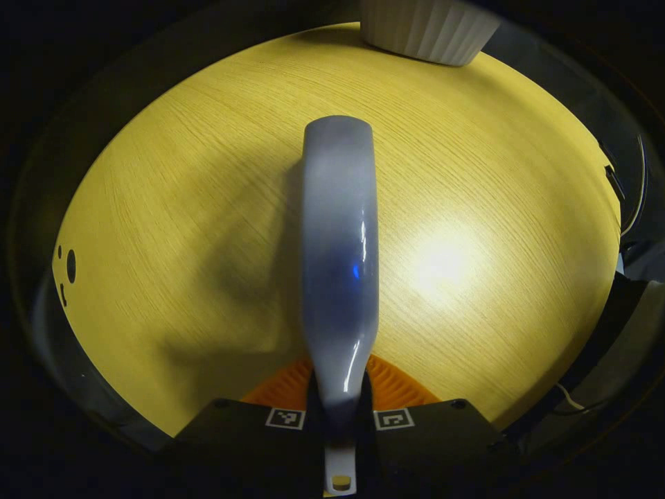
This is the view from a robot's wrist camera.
From the lens, the broom @ (340, 243) is about 8.3 cm away.
Looking through the camera, the smooth wooden table @ (176, 208) is about 14.1 cm away.
By my estimate, the point at (438, 313) is 13.7 cm from the camera.
From the camera's viewpoint, the closer of the point at (326, 217) and the point at (495, 282) is the point at (326, 217).
Depth-wise, of the point at (279, 282) and the point at (316, 303), the nearer is the point at (316, 303).
Between the smooth wooden table @ (176, 208) and the broom @ (340, 243), the distance is 14.4 cm.
Straight-line distance, the point at (438, 313) to the point at (450, 104): 20.7 cm.
The 3D distance between the point at (495, 282) and the point at (279, 282) comes to 16.2 cm.
